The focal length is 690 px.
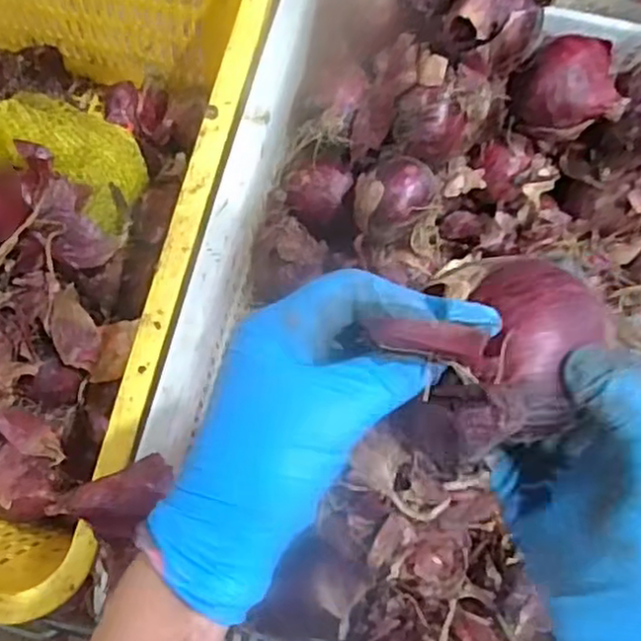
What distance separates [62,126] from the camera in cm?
70.8

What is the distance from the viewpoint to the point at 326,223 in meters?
0.649

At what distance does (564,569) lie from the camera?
299mm

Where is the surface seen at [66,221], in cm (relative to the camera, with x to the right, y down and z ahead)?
(-26.6, -9.8, 68.5)

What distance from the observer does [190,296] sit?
1.651 ft

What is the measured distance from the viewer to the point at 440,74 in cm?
57.8

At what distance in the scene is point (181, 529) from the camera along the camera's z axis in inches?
9.54

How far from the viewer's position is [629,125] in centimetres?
61.0

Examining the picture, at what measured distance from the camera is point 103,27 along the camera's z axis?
0.759 meters

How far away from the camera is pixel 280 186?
2.129 ft

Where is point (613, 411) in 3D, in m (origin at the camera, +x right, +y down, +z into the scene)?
(0.101, 0.037, 0.276)

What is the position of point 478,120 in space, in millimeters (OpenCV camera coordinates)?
(110, -147, 604)
